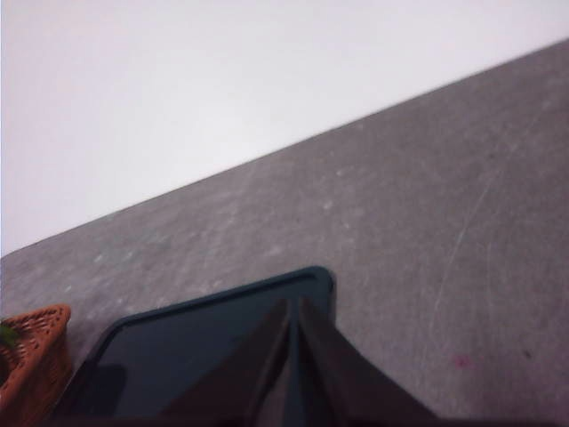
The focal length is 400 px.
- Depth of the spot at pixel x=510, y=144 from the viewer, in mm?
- Looking through the camera, the spot at pixel x=510, y=144 is about 436 millimetres away.
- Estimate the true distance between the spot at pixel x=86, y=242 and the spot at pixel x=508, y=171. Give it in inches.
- The distance of the spot at pixel x=86, y=242 from the spot at pixel x=508, y=171 is about 28.2 inches.
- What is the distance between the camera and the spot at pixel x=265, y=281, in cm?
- The camera sees the spot at pixel x=265, y=281 at a depth of 39.6 centimetres.
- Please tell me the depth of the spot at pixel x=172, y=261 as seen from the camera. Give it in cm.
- The spot at pixel x=172, y=261 sits 54.3 centimetres from the camera.
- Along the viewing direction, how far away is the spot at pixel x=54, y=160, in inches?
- The distance from the camera to the spot at pixel x=54, y=160 is 32.4 inches.
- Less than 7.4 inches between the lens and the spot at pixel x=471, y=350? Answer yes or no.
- No
